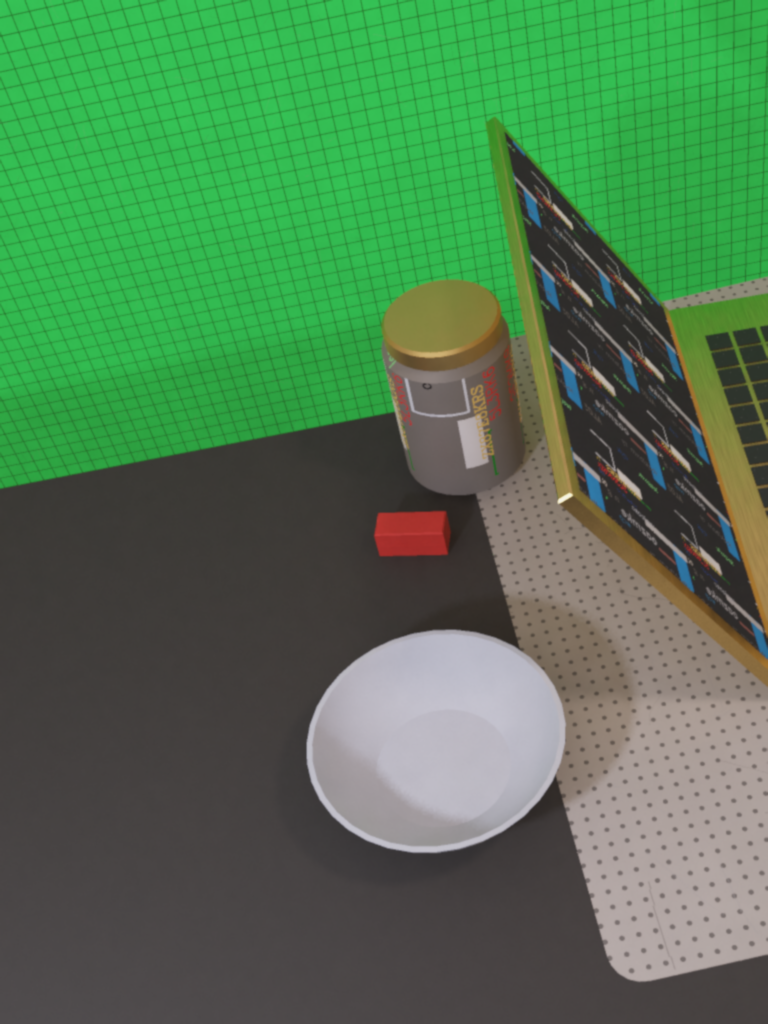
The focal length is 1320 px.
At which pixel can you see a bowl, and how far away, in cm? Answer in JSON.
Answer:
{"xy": [436, 741], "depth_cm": 74.7}

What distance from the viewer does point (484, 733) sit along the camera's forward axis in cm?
74.5

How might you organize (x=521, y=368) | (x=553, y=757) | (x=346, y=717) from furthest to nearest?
1. (x=521, y=368)
2. (x=346, y=717)
3. (x=553, y=757)

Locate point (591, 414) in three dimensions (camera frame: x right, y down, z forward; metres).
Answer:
(0.108, -0.051, 0.684)

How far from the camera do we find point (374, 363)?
1.381 metres

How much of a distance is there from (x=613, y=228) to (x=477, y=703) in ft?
2.223

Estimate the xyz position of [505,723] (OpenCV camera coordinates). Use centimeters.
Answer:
(6.9, 11.9, 74.3)

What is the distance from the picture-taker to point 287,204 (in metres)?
1.235

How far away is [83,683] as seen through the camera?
0.829m

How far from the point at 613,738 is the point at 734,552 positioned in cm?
13.3

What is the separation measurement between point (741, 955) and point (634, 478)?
0.241 m

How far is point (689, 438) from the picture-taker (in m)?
0.817

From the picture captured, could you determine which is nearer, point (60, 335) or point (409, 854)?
point (409, 854)

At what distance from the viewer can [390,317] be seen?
822mm

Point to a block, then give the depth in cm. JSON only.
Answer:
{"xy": [412, 533], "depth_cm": 83.7}

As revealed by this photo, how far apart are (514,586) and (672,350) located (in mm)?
210

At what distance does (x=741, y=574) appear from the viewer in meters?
0.757

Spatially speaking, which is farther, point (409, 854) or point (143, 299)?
point (143, 299)

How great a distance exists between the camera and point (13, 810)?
2.534ft
